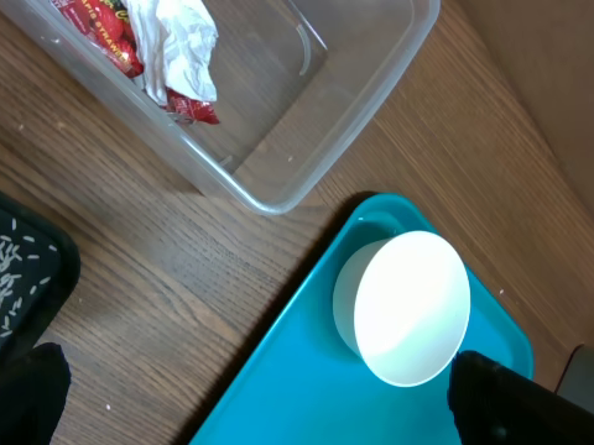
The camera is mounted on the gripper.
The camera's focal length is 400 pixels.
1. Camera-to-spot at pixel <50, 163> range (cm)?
about 23.0 centimetres
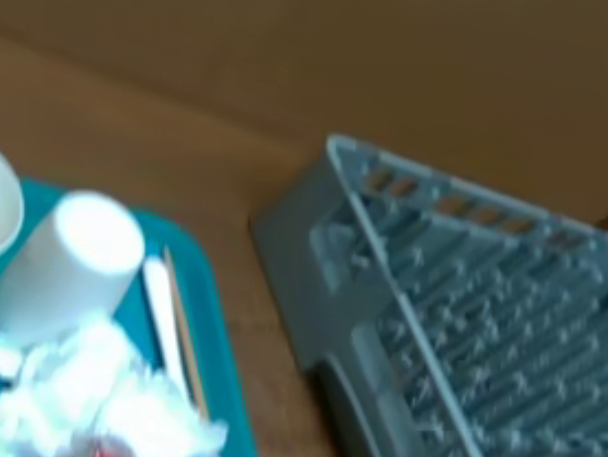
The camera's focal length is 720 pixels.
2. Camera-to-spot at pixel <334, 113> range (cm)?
about 78.2 centimetres
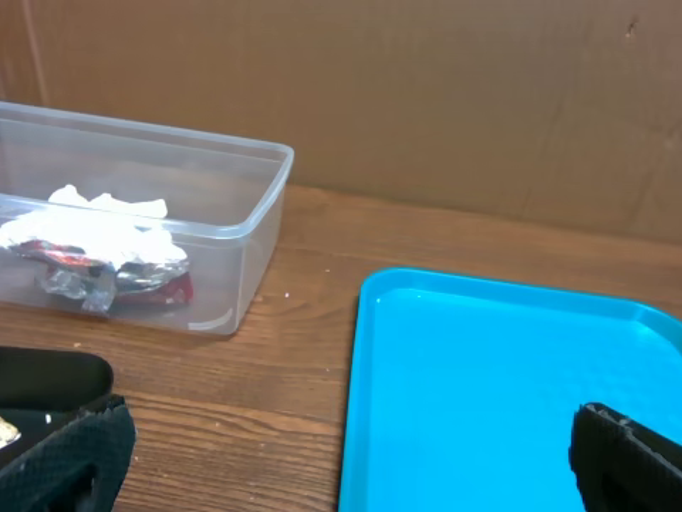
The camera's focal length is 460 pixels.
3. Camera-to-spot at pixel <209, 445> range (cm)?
about 27.0 centimetres
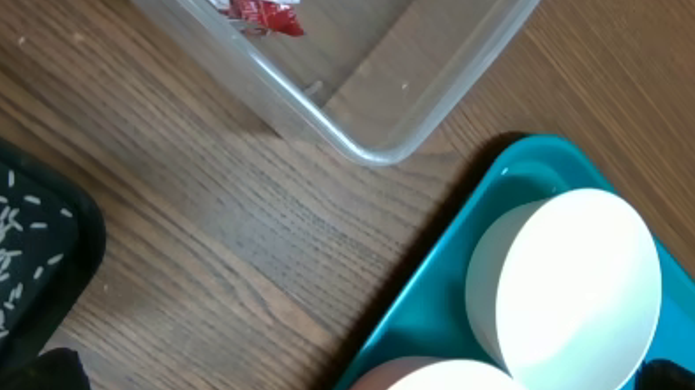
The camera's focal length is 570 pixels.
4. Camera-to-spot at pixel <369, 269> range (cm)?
about 30.8 centimetres
